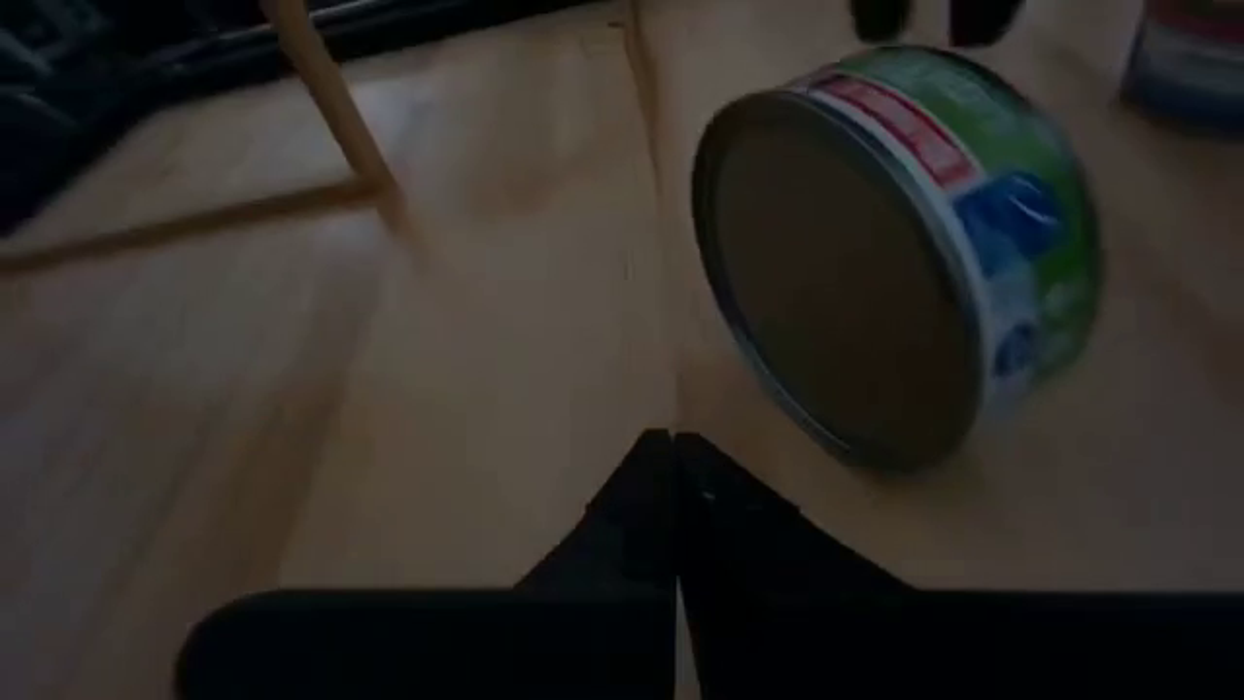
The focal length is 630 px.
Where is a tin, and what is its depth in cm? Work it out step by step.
Pixel: (885, 253)
Edges: (785, 83), (1014, 395)
Span in pixels = √((1014 − 785)² + (395 − 83)²) = 387 px
Real span ≈ 6.7 cm
Depth = focal length × real span ÷ span in pixels = 630 × 6.7 ÷ 387 = 10.9 cm
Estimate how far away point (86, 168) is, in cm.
42.0
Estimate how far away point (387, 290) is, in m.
0.24
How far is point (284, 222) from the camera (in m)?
0.30
